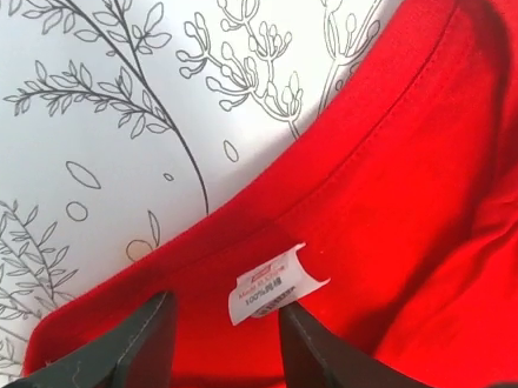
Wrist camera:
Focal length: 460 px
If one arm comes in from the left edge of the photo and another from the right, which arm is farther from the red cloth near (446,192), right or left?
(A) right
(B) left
(B)
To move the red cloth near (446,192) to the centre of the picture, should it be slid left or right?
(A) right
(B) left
(B)
